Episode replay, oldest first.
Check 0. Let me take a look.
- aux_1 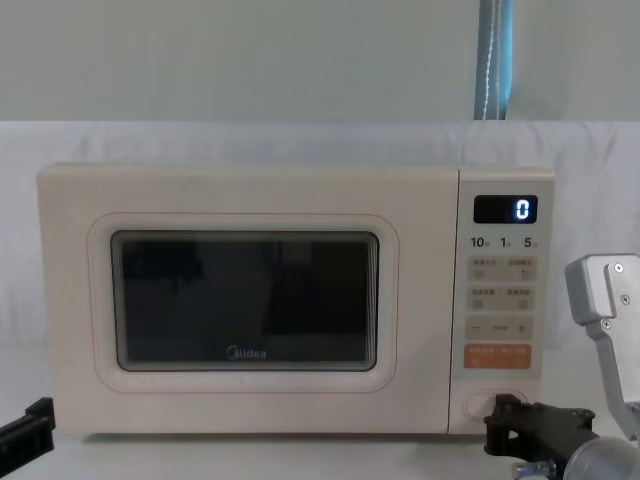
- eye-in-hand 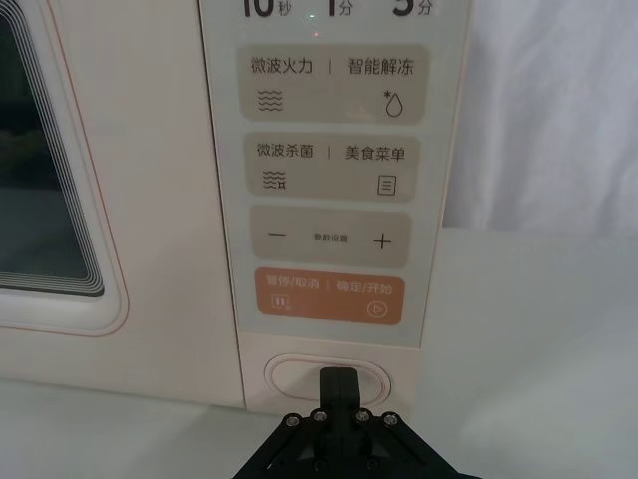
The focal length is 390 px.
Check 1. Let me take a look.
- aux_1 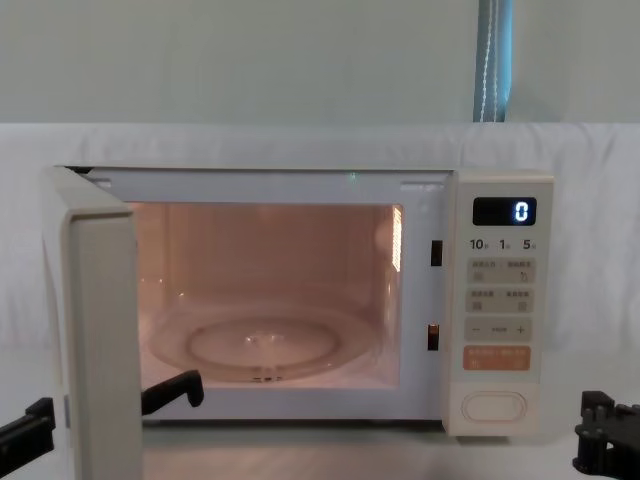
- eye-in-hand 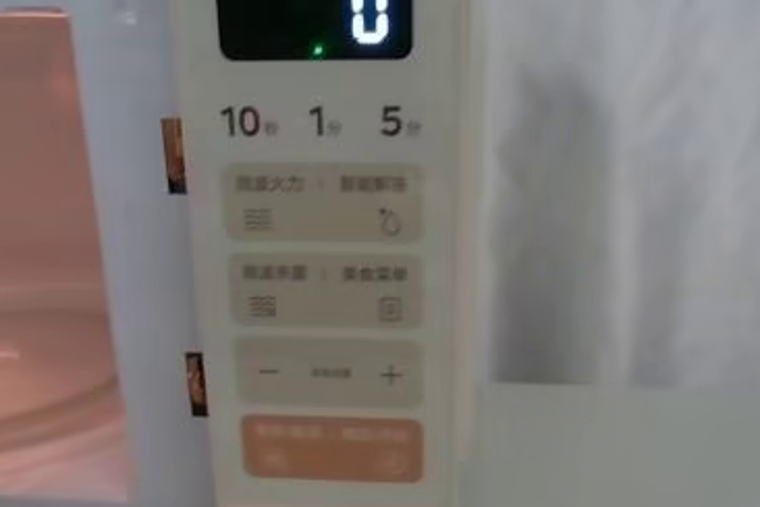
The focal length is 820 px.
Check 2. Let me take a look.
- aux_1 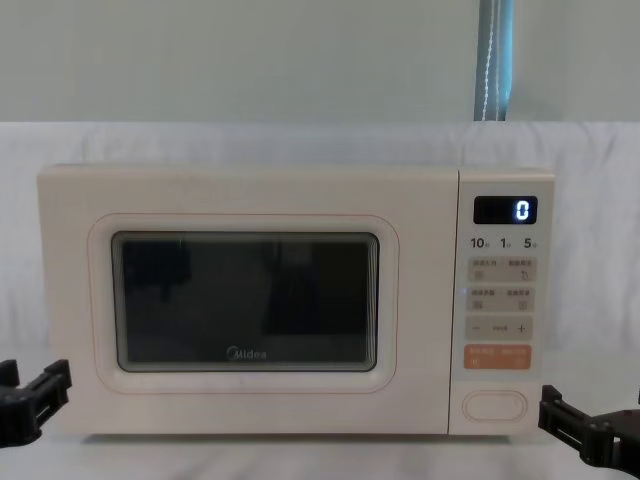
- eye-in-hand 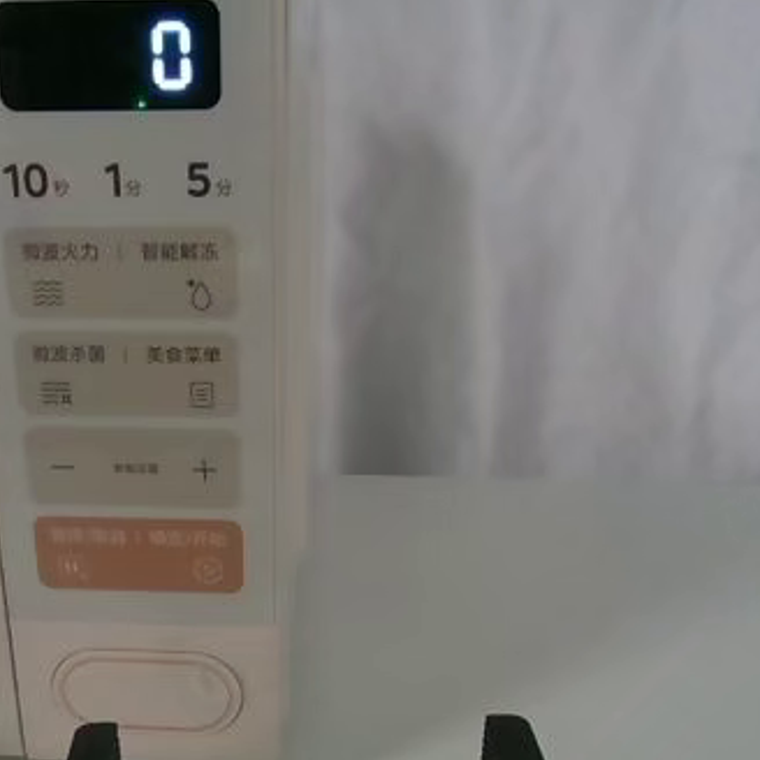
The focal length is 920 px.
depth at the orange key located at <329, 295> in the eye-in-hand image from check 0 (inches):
6
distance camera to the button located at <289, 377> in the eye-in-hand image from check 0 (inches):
7
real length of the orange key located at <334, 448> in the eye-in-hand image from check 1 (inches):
2
